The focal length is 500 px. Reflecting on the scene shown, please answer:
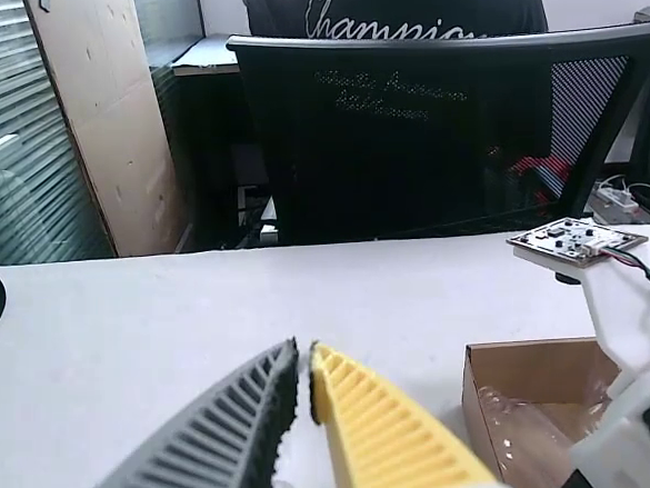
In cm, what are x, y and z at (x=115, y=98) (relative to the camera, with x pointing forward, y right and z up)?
(136.8, -56.4, 39.1)

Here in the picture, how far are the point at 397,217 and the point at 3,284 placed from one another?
49.8cm

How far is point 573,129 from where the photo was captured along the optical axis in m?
0.657

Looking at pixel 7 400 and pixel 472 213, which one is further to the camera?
pixel 472 213

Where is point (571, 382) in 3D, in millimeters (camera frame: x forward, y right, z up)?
(330, 164, -92)

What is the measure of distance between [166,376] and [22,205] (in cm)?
81.5

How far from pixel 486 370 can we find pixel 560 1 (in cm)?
215.0

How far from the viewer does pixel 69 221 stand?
116.5 cm

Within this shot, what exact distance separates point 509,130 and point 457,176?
0.089 m

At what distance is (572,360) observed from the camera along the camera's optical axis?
32.2cm

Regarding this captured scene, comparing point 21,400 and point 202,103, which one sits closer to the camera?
point 21,400

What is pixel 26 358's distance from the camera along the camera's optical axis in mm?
430

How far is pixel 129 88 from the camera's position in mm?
1459

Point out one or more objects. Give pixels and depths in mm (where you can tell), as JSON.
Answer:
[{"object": "black mesh chair", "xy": [447, 122]}, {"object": "box", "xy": [536, 366], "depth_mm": 327}]

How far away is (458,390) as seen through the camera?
35.6 cm

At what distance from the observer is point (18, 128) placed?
1021 mm

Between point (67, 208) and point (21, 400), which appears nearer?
point (21, 400)

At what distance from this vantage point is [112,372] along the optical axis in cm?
40.5
